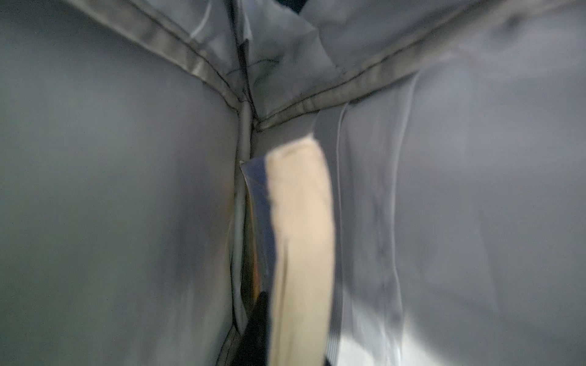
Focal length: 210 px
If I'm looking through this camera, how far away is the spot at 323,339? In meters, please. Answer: The spot at 323,339 sits about 0.065 meters away.
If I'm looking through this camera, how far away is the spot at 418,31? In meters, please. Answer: The spot at 418,31 sits about 0.060 meters away.
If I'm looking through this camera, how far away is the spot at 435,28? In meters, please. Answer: The spot at 435,28 sits about 0.057 meters away.
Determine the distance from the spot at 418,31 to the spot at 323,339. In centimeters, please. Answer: Close to 9.2 centimeters.
